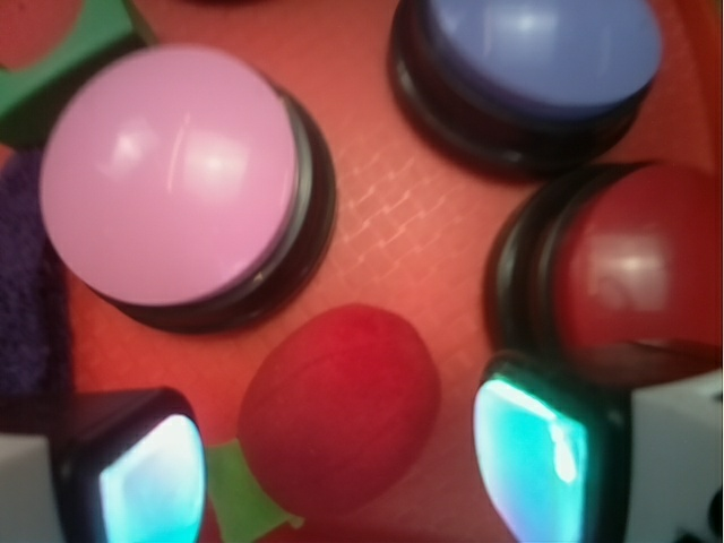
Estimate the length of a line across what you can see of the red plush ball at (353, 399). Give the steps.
Real size ≈ 5.1 cm
Edge pixels: (255, 476), (425, 345)
Apparent size = √((425 - 255)² + (476 - 345)²) = 215 px
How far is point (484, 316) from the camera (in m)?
0.12
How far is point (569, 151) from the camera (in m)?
0.11
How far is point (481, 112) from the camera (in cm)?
10.3
